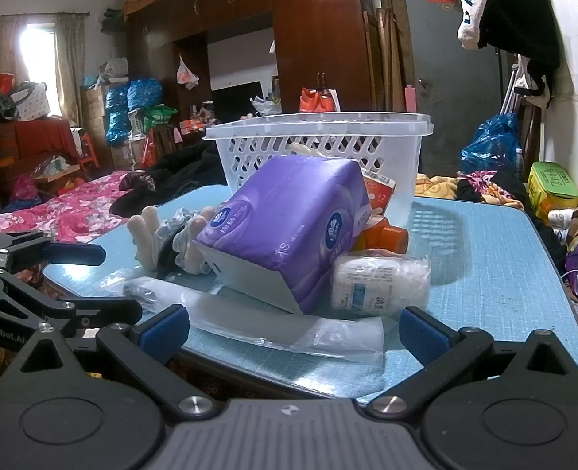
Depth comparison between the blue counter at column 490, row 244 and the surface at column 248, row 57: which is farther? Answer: the surface at column 248, row 57
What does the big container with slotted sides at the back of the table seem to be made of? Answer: White plastic
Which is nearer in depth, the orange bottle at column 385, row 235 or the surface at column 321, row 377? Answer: the surface at column 321, row 377
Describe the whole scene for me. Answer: A dark gripper with blue pads reaches toward a light blue table holding a purple package, some clear plastic-wrapped items, an orange object and a white slotted basket. Behind the table is a cluttered room with a bed or couch under a pink patterned cover, dark wooden cabinets and several blue plastic bags. Daylight comes in through a curtained window on the left.
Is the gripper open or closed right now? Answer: Open
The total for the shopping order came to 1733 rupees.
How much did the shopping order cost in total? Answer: The shopping order cost 1733 rupees in total.
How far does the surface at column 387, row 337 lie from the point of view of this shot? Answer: 208 mm
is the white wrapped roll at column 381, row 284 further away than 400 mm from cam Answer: no
